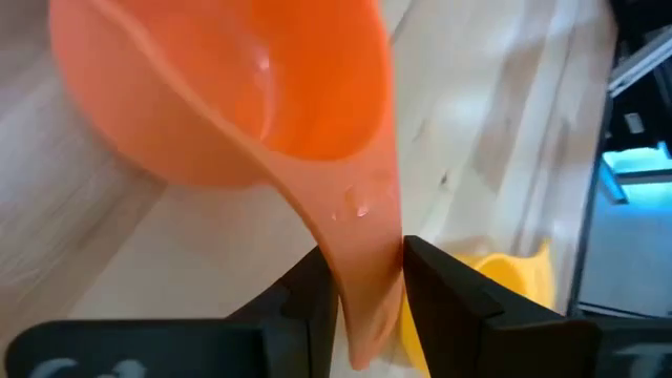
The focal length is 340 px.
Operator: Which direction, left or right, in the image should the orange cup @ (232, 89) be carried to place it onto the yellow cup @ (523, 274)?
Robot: Right.
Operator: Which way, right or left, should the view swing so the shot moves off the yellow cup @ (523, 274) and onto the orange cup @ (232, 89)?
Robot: Left.
